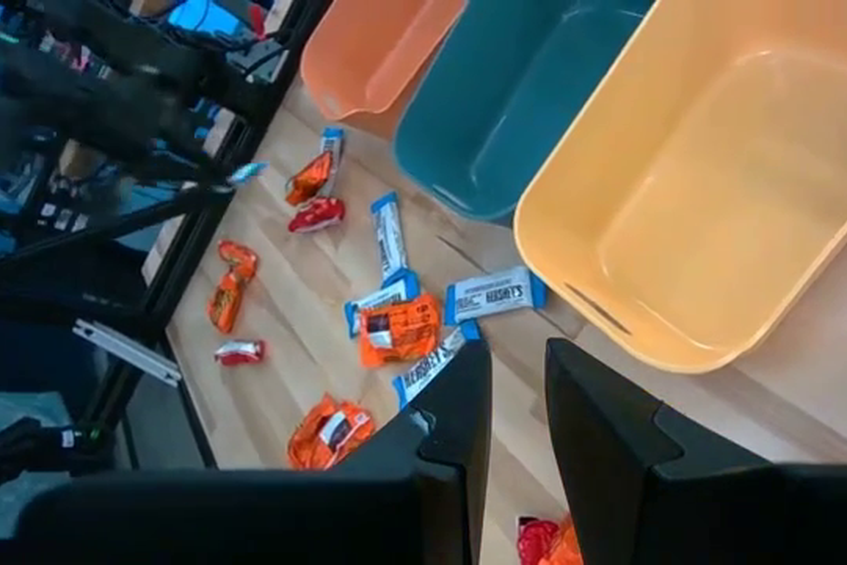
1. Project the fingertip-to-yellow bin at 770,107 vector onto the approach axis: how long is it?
21.3 cm
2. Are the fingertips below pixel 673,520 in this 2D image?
no
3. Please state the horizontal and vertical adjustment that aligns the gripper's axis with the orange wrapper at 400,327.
left by 7.7 cm and down by 12.7 cm
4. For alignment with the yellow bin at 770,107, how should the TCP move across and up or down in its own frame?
right by 15.7 cm and up by 4.7 cm
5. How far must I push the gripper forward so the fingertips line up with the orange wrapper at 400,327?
28.2 cm
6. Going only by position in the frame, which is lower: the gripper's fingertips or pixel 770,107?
the gripper's fingertips
